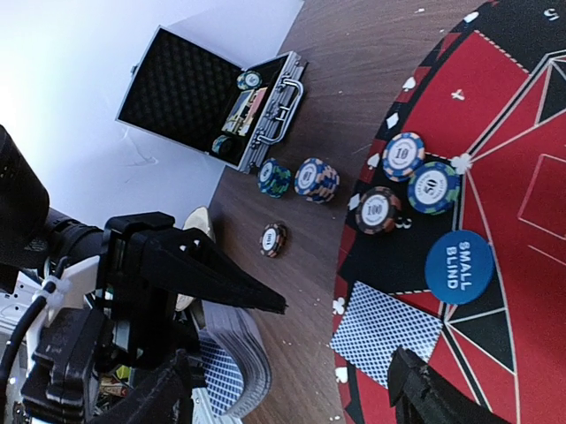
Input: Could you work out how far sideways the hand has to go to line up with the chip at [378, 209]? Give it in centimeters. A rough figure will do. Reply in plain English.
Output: In the left-right direction, the chip at [378, 209] is displaced from the claw by 7 cm right.
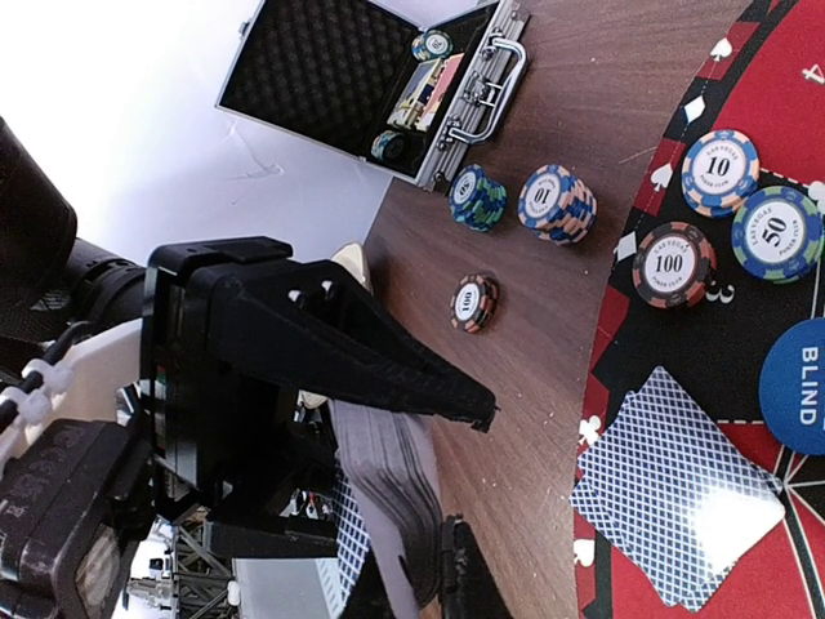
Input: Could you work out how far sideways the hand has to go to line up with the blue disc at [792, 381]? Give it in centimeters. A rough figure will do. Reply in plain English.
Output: In the left-right direction, the blue disc at [792, 381] is displaced from the claw by 13 cm right.
